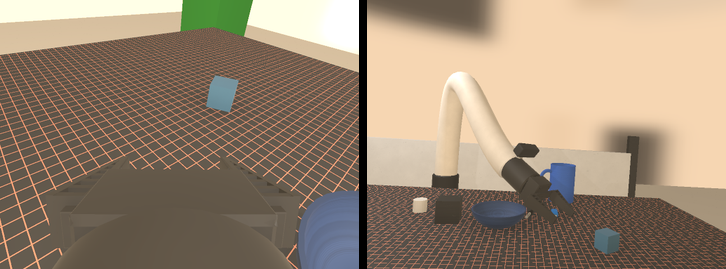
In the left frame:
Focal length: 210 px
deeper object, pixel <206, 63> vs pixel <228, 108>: pixel <206, 63>
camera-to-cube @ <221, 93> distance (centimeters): 25.0
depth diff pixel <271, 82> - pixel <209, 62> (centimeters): -5.2
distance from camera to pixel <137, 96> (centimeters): 27.5
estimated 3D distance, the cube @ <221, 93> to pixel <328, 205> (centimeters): 15.6
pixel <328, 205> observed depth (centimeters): 13.2
